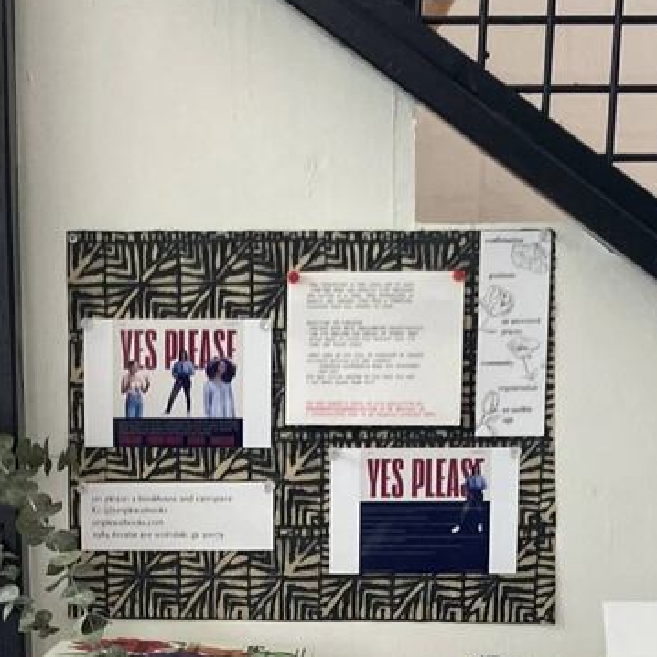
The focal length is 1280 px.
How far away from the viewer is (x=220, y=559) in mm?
1493

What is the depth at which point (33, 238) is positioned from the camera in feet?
4.90

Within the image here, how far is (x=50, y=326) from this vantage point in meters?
1.50

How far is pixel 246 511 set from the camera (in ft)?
4.88

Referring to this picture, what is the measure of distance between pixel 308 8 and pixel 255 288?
314mm

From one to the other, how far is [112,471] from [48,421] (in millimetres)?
94

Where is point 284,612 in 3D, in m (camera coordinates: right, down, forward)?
(-0.05, 0.33, 1.49)

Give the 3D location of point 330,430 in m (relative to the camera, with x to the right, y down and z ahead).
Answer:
(0.00, 0.12, 1.48)

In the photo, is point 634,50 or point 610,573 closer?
point 610,573

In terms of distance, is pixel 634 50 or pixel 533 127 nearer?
pixel 533 127

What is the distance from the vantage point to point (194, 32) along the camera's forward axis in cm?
146

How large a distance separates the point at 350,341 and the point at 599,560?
0.39m

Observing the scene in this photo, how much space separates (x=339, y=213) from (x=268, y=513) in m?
0.36

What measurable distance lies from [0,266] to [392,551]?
546 mm

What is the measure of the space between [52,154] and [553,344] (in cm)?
61

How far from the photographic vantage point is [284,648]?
146cm

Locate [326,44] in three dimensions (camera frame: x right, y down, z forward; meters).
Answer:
(0.00, -0.31, 1.45)

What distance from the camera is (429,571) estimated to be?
1.47 meters

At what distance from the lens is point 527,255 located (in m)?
1.44

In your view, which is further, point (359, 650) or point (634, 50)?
point (634, 50)

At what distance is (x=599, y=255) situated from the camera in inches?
56.4
